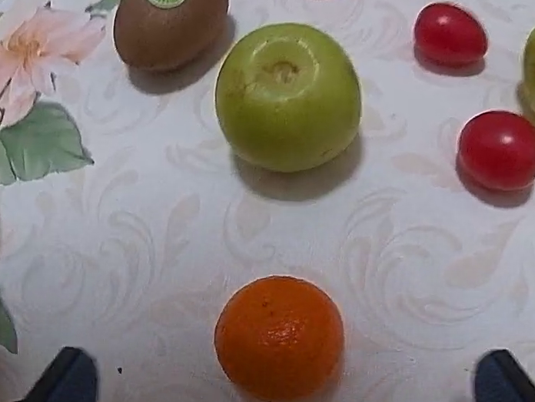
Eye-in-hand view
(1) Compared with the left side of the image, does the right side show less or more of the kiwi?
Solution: Less
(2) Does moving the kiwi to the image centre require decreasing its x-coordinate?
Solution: No
